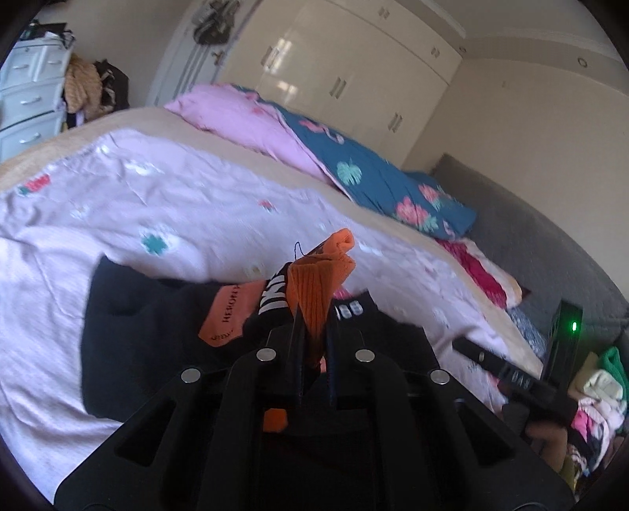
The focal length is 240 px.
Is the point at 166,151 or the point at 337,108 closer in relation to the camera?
the point at 166,151

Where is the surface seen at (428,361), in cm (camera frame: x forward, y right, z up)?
(34.6, 19.2, -18.6)

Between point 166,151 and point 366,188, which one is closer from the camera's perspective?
point 166,151

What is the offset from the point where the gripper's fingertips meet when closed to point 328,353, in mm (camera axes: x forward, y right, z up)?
(-50, 5, -2)

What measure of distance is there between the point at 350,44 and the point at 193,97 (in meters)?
2.004

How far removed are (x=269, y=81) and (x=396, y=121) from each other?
152.4 cm

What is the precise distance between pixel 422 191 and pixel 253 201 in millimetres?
1017

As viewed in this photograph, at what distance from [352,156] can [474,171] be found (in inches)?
54.72

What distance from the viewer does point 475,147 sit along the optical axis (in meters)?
1.860

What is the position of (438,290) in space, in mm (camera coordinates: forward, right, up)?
(649, 369, -119)

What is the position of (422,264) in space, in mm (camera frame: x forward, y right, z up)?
(758, 365, -48)

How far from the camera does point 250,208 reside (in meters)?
0.481

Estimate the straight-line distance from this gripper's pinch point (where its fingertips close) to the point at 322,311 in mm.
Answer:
34

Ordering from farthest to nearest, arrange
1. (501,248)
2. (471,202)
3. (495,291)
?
(471,202), (501,248), (495,291)

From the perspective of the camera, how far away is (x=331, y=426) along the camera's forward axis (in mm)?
196

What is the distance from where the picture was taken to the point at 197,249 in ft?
1.021

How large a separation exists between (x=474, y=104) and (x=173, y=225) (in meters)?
2.986

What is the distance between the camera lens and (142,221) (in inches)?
11.46

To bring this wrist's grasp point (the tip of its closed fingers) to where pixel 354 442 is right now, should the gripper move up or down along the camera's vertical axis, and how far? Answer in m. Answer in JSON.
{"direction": "down", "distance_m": 0.161}

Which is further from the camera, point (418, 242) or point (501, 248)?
point (501, 248)

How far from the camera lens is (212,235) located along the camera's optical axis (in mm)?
363

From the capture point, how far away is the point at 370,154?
1.076 metres

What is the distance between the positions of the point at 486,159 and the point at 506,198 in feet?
2.126

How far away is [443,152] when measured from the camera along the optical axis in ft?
7.482

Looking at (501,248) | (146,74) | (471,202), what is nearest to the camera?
(501,248)

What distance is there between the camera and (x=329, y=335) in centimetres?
8.8

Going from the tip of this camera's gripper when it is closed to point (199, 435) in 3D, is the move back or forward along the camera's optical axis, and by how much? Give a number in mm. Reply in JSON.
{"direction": "back", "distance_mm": 82}
